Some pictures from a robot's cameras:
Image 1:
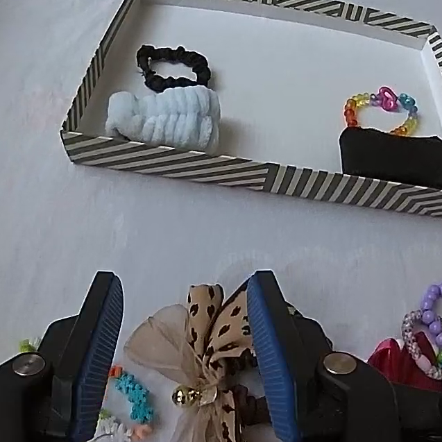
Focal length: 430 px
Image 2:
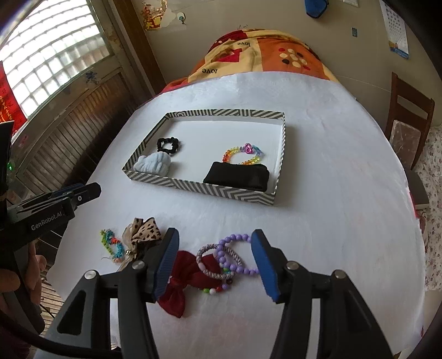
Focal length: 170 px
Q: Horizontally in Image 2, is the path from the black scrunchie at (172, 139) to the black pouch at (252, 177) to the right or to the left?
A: right
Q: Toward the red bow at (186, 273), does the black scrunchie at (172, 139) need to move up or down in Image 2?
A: down
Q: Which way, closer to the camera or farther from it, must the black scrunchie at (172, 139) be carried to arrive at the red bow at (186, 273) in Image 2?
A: closer
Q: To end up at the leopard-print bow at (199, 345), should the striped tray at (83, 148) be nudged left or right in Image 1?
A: right
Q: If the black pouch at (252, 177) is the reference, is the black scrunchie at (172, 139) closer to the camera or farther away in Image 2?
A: farther
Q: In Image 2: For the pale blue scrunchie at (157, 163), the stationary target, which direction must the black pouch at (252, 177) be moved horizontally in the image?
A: left
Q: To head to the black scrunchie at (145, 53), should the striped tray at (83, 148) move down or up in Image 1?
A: up
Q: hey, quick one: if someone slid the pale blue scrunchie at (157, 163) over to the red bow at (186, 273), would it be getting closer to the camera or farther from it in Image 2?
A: closer
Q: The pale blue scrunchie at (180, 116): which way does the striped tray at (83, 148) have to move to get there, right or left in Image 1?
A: right
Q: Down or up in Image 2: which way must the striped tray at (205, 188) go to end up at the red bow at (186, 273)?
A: down
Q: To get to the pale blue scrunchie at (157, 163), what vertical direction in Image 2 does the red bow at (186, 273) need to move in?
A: up
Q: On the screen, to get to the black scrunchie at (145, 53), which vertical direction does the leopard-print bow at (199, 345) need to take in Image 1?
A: up
